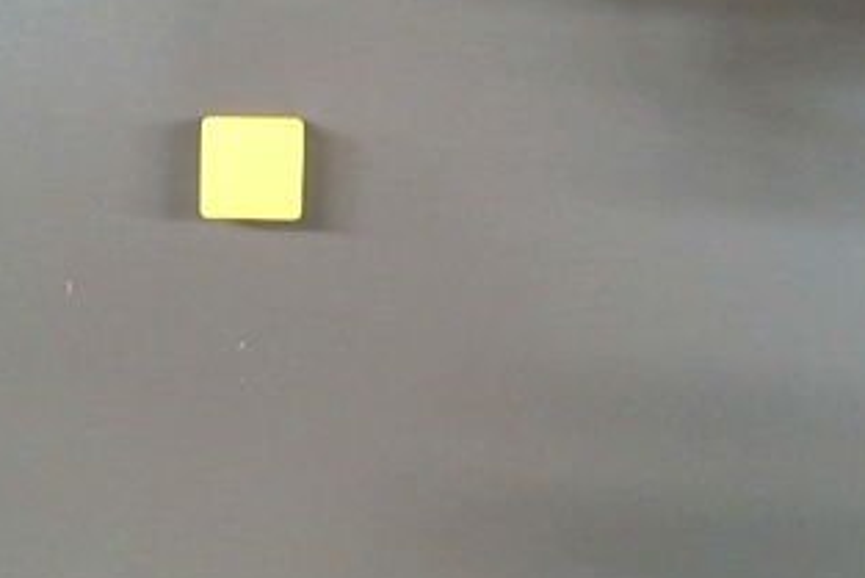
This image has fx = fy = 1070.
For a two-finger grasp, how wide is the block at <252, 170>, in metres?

0.05 m

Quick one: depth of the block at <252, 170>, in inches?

20 in

